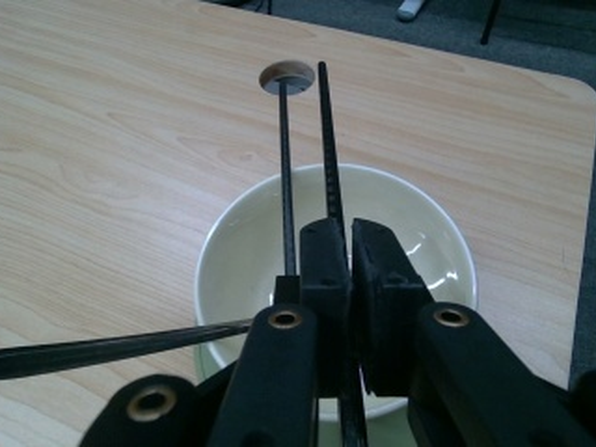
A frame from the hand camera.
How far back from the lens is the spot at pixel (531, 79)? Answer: Depth: 13.2 inches.
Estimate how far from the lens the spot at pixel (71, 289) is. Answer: That's 10.2 inches.
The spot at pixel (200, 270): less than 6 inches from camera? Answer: No
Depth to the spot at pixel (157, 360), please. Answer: Around 9.1 inches.
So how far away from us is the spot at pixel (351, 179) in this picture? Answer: It's about 8.2 inches away.
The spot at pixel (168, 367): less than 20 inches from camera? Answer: Yes
